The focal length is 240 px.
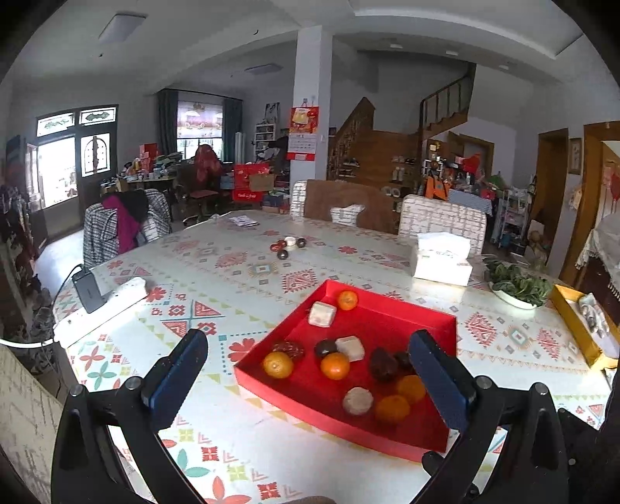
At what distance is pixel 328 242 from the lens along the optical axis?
2.245 feet

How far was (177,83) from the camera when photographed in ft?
12.748

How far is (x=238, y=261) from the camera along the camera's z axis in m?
0.542

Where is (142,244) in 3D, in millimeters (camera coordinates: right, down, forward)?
(-770, -78, 905)

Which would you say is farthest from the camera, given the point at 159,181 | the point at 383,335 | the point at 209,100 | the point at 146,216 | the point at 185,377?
the point at 209,100

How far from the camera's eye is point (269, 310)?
1.253 feet

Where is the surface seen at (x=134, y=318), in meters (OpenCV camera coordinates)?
(-0.298, 0.097, 0.320)

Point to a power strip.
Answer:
[104,306]

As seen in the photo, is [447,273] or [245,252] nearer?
[447,273]

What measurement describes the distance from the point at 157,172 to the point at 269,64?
3.427m

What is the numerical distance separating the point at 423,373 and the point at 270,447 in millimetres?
180

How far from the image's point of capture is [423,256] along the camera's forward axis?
0.479 meters

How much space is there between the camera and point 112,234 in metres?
0.751

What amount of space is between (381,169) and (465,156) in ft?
6.378

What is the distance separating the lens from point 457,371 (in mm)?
69

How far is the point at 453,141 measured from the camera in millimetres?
3451

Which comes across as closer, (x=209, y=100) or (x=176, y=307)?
(x=176, y=307)

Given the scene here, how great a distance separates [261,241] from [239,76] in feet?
20.244

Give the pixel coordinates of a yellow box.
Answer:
(581, 325)
